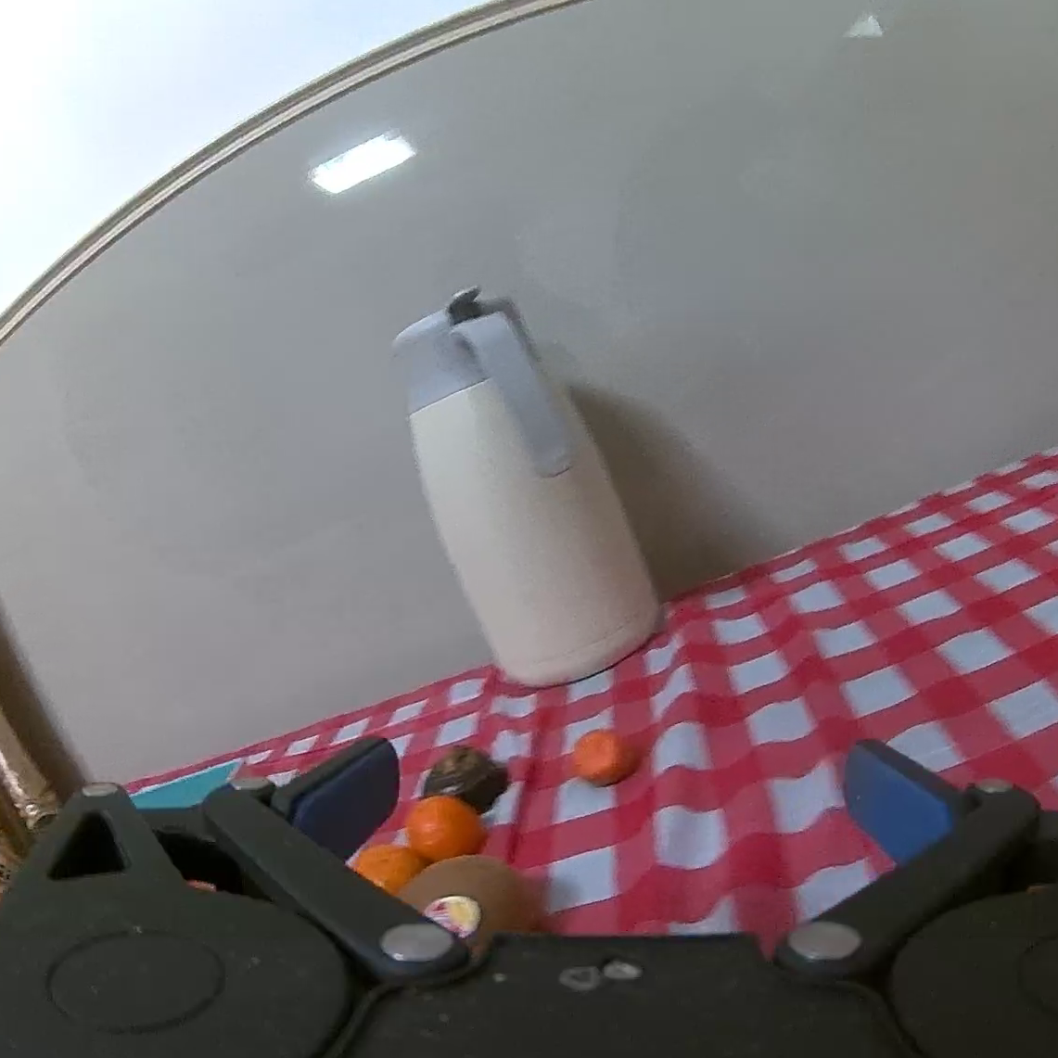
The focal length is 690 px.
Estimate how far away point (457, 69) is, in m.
0.45
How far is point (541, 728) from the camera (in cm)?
40.8
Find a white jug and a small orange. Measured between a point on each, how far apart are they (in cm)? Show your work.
White jug: at (529, 518), depth ≈ 42.2 cm
Small orange: at (442, 828), depth ≈ 29.2 cm
Difference in the image plane ≈ 15.2 cm
Depth difference = 42.2 - 29.2 = 13.0 cm
Total distance = √(difference in the image plane² + depth difference²) = √(15.2² + 13.0²) = 20.0 cm
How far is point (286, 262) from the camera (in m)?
0.49
